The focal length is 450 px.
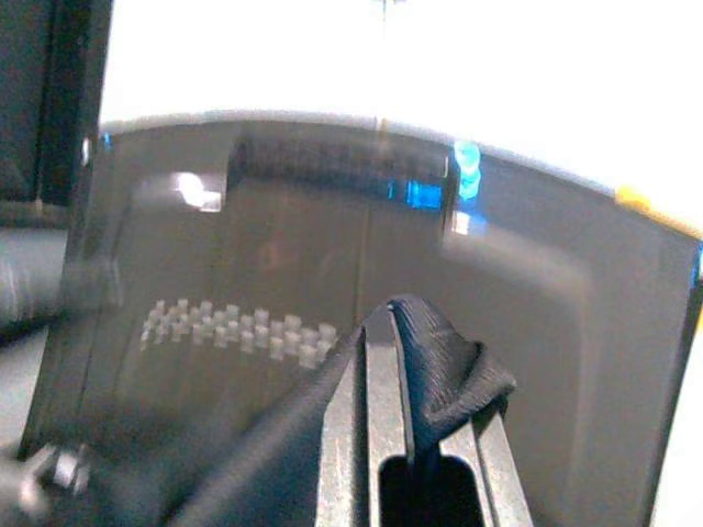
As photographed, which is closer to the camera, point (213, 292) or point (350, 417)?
point (350, 417)

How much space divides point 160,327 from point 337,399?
1.010 ft

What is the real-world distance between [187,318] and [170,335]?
0.060 feet

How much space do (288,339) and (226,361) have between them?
53 millimetres

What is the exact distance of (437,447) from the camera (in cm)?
6.9

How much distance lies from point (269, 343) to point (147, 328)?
107mm

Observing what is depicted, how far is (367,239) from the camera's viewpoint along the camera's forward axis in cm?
30.6

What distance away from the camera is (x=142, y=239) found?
0.360 m

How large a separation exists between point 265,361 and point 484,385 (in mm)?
253

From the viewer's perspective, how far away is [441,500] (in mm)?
69

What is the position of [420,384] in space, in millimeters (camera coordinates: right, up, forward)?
(12, -22, 78)

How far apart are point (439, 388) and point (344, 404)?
1.7cm

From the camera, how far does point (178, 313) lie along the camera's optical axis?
1.131 feet

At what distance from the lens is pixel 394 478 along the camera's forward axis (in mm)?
67

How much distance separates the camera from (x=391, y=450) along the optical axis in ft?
0.220

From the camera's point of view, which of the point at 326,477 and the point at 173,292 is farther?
the point at 173,292

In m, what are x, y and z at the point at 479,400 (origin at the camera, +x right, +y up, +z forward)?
(0.021, -0.024, 0.076)

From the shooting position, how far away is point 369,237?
30.5 centimetres

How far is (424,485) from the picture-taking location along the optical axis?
7.0cm

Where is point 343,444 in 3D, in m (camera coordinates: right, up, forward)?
(-0.002, -0.029, 0.069)
